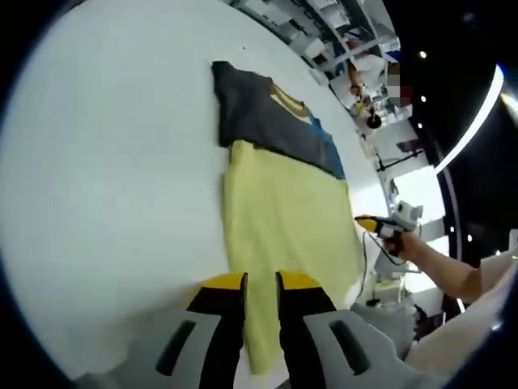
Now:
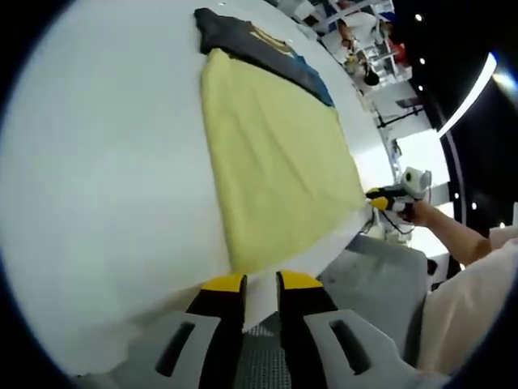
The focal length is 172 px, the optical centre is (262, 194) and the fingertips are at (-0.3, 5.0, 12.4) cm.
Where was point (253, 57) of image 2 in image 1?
[277, 148]
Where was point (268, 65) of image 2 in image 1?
[290, 152]
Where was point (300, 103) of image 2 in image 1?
[316, 188]
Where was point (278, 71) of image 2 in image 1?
[299, 157]
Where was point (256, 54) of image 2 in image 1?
[279, 141]
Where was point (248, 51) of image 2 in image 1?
[271, 137]
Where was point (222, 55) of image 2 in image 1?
[247, 151]
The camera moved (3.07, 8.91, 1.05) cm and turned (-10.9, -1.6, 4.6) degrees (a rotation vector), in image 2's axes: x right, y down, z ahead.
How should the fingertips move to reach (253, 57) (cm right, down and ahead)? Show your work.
In image 1: (277, 148)
Lens distortion: too large to triangulate
Depth by eye: about 18.8 cm
Right of the camera: about -1.2 cm
Down from the camera: about -19.3 cm
Offset = (right, down, depth) - fingertips = (-1.2, -19.3, 18.8) - (-0.3, 5.0, 12.4) = (-0.9, -24.3, 6.4) cm
Would closing now pinch that exact spot? no
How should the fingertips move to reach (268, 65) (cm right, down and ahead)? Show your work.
In image 1: (290, 152)
Lens distortion: too large to triangulate
Depth by eye: about 21.0 cm
Right of the camera: about 0.9 cm
Down from the camera: about -19.8 cm
Offset = (right, down, depth) - fingertips = (0.9, -19.8, 21.0) - (-0.3, 5.0, 12.4) = (1.2, -24.8, 8.6) cm
Would closing now pinch that exact spot? no
